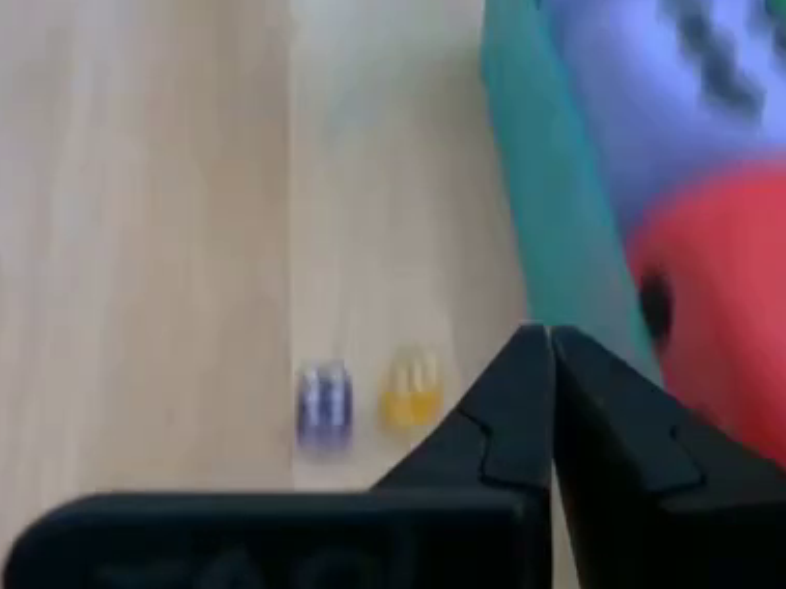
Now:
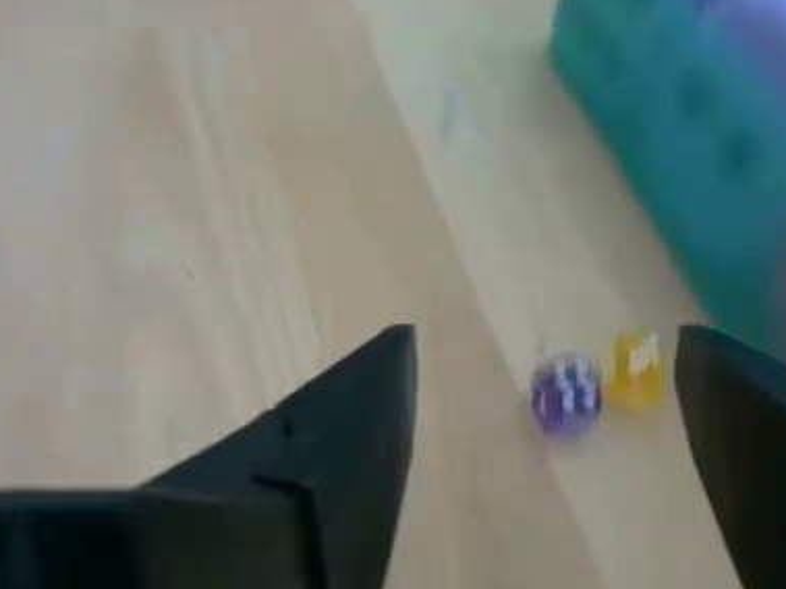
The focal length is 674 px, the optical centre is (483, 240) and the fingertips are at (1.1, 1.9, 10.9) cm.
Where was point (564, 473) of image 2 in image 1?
[302, 478]
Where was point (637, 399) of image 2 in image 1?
[405, 415]
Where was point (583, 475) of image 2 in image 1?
[321, 482]
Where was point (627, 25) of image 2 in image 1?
[513, 33]
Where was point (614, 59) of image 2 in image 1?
[503, 67]
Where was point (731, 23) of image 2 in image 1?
[587, 39]
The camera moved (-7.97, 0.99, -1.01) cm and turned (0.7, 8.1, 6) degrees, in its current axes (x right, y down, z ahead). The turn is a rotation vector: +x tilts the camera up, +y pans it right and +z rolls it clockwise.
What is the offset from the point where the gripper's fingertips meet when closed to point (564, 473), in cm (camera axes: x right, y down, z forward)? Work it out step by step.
Same point in image 1: (302, 478)
Lens distortion: small
Without the rotation = (302, 478) rotated by (-0.7, -8.1, -6) degrees = (222, 523)
Parallax in x = 222 - 564 = -342 px
Pixels from centre = 222 - 483 = -261 px
Depth = (focal length * move right - pixels from centre * move ahead) / parallax = (674 * (-7.97) - (-261) * (-1.01)) / (-342) = (-5371.78 - 263.61) / (-342) = -5635.39 / (-342) = 16.5 cm
Right of the camera = (x - centre x) * depth / focal length = (564 - 483) * 16.5 / 674 = 2.0 cm
Down from the camera = (y - centre y) * depth / focal length = (473 - 240) * 16.5 / 674 = 5.7 cm
From the fingertips = (right, down, depth) - fingertips = (2.0, 5.7, 16.5) - (1.1, 1.9, 10.9) = (0.9, 3.8, 5.6) cm
Between the fingers? no
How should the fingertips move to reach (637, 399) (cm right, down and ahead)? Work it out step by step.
Same point in image 1: (405, 415)
Lens distortion: small
Without the rotation = (405, 415) rotated by (-0.7, -8.1, -6) degrees = (326, 441)
Parallax in x = 326 - 637 = -311 px
Pixels from centre = 326 - 483 = -157 px
Depth = (focal length * move right - pixels from centre * move ahead) / parallax = (674 * (-7.97) - (-157) * (-1.01)) / (-311) = (-5371.78 - 158.57) / (-311) = -5530.35 / (-311) = 17.8 cm
Right of the camera = (x - centre x) * depth / focal length = (637 - 483) * 17.8 / 674 = 4.1 cm
Down from the camera = (y - centre y) * depth / focal length = (399 - 240) * 17.8 / 674 = 4.2 cm
From the fingertips = (right, down, depth) - fingertips = (4.1, 4.2, 17.8) - (1.1, 1.9, 10.9) = (3.0, 2.3, 6.9) cm
Between the fingers? no
